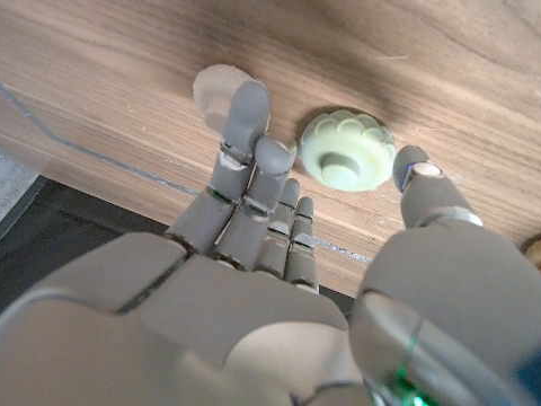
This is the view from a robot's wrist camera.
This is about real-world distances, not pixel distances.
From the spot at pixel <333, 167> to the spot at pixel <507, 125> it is 3 inches.
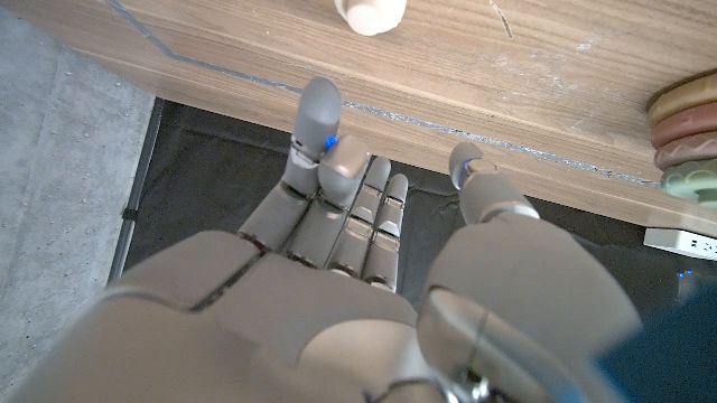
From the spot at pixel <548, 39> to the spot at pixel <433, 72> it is 4 inches.
